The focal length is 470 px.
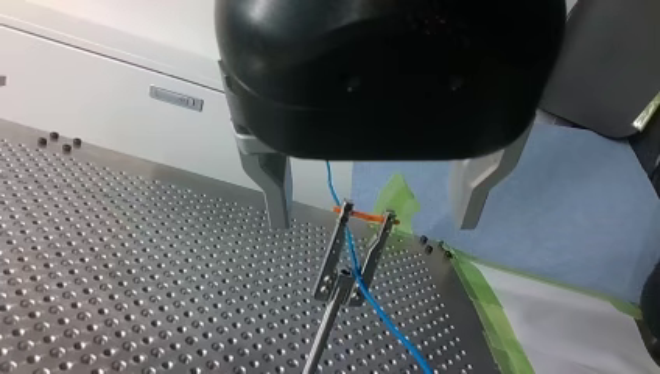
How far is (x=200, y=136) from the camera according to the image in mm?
1052

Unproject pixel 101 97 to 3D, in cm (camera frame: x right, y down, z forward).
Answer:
(-50.4, -22.5, 102.6)

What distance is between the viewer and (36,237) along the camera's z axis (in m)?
0.43

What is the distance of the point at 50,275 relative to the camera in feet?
1.28

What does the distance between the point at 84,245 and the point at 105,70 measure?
706mm

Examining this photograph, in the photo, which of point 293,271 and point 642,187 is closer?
point 293,271

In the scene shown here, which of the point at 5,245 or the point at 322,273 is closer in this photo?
the point at 322,273

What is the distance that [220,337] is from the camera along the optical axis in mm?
381

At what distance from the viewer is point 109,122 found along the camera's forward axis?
3.408 feet

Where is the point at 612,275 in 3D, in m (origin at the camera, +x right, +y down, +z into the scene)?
(0.500, 0.132, 0.857)

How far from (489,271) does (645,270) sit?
385 mm

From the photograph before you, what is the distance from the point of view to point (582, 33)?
3.626 ft

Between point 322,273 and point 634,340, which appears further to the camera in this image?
point 634,340

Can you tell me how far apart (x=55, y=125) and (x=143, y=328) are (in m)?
0.85

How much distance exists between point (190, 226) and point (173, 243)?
51 mm

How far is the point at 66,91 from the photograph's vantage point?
40.00 inches

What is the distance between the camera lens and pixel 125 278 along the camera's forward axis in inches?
16.26

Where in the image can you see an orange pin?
(366,217)
